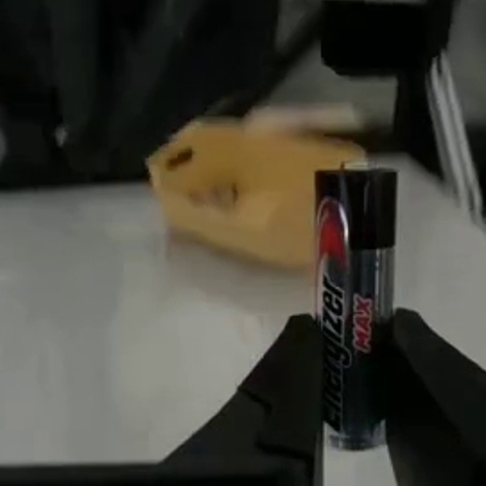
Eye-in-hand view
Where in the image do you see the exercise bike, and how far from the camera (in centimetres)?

can't see any exercise bike

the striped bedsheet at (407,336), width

no striped bedsheet in this image

